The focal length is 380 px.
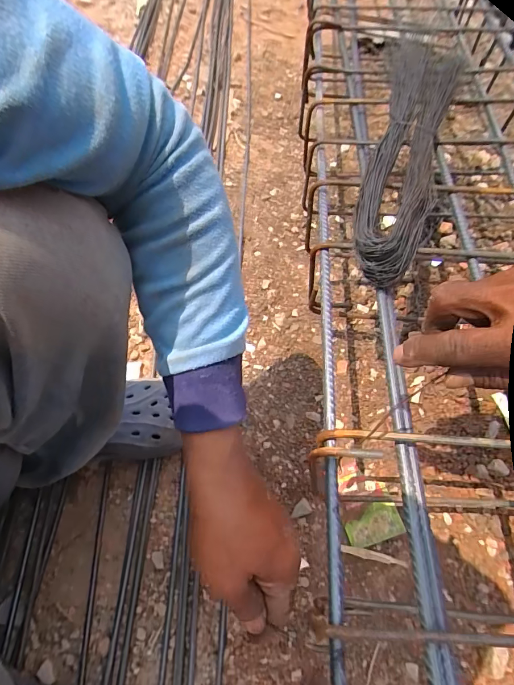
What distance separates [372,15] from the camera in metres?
0.856

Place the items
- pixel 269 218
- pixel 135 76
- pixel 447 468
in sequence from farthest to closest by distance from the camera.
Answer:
pixel 269 218
pixel 447 468
pixel 135 76

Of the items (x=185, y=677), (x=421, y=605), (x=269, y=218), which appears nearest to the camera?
(x=421, y=605)

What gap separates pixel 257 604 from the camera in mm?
261

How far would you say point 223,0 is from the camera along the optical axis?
132.9cm

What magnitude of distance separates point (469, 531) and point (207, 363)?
1.265 feet

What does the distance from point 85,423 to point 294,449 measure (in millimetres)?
264

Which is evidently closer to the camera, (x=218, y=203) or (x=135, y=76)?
(x=135, y=76)

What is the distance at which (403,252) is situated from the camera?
0.374 m

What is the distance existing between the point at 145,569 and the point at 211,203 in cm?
43.1

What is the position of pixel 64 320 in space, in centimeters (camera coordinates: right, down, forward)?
(-9.0, -1.1, 17.8)

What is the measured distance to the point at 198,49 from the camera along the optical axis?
1.013 m

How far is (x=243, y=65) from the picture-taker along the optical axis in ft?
3.251

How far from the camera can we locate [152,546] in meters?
0.461

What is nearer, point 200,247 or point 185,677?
point 200,247

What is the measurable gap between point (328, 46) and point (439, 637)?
1205 mm

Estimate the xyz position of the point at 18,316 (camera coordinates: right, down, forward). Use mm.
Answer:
(-100, -11, 160)

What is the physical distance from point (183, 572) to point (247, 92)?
1.009 meters

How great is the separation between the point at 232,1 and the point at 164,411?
142.6 centimetres

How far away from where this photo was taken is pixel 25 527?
1.566ft

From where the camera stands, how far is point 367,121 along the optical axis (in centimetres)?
86.8

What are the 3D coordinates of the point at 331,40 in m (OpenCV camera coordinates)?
(0.184, -0.748, 0.941)

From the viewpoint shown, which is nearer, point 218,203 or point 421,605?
point 218,203
